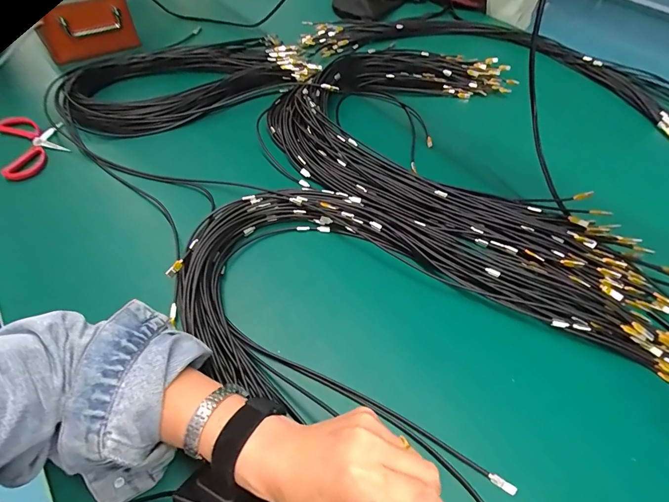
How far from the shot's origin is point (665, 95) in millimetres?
754

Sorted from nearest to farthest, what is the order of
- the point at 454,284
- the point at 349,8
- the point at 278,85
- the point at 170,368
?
1. the point at 170,368
2. the point at 454,284
3. the point at 278,85
4. the point at 349,8

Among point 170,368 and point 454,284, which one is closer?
point 170,368

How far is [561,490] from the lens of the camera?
1.081 feet

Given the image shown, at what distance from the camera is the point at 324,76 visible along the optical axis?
2.211 feet

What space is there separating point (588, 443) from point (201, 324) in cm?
40.2

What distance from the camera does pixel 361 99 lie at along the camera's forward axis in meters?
0.711

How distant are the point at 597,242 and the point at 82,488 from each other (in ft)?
1.968

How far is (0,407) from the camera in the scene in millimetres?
230

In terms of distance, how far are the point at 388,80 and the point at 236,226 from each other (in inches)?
18.95

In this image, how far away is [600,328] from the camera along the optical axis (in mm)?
393

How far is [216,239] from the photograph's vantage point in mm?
453

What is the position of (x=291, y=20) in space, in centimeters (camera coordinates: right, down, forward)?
(-10.8, -58.6, 91.1)

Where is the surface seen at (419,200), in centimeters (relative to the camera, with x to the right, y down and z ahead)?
(11.9, -7.1, 50.3)

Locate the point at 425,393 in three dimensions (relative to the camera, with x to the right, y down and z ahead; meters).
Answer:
(0.094, 0.147, 0.369)

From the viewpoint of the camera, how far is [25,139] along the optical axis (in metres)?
0.592

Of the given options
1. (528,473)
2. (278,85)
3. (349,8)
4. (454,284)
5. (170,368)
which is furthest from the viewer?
(349,8)

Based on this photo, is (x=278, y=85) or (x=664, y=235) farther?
(x=278, y=85)

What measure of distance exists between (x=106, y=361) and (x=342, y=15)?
108.0cm

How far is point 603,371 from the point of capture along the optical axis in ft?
1.246

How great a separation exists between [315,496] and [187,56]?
84.1 cm

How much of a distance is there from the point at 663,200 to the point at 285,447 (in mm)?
666

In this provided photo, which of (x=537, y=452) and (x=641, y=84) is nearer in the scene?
(x=537, y=452)
